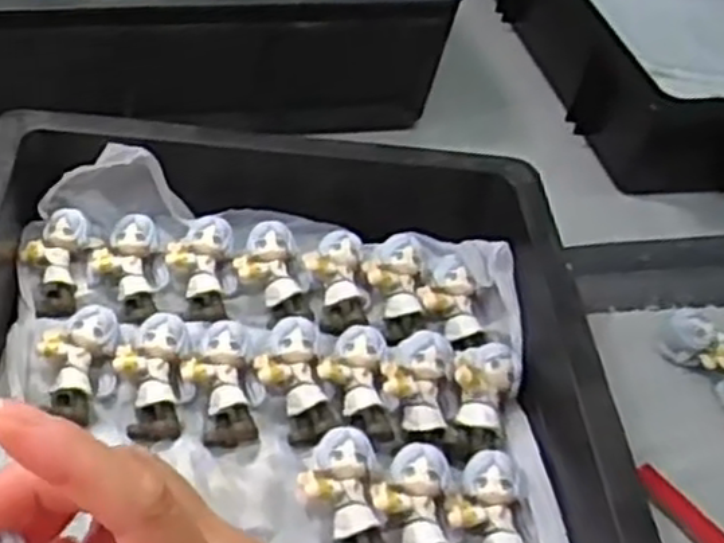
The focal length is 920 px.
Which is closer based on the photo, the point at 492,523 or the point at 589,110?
the point at 492,523

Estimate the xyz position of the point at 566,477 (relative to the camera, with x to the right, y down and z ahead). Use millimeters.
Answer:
(91, 93, 462)

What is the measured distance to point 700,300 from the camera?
62.5cm

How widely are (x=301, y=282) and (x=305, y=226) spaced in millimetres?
36

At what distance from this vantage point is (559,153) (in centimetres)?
71.5

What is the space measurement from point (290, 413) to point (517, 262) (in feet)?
0.49

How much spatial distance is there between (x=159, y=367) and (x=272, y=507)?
0.282 feet

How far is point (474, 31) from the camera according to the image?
0.79 m

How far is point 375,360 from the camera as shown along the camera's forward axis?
19.43 inches

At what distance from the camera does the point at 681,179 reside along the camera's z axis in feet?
2.20

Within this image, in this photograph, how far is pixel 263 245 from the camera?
1.728ft

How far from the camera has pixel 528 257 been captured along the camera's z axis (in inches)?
20.35

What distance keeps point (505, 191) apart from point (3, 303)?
288mm

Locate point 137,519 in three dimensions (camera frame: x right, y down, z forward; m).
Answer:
(-0.055, 0.060, 0.226)

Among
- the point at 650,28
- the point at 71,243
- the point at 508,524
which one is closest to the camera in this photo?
the point at 508,524

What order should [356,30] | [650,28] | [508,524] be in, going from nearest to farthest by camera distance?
[508,524]
[356,30]
[650,28]

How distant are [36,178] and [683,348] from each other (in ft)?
1.27

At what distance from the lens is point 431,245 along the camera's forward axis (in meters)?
0.55

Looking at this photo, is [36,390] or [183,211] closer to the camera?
[36,390]

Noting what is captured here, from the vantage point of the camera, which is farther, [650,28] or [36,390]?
[650,28]

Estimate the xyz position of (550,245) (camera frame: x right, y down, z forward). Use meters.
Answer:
(0.097, -0.015, 0.516)

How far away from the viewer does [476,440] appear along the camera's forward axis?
489 millimetres

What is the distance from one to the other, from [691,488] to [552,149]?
26.7 centimetres
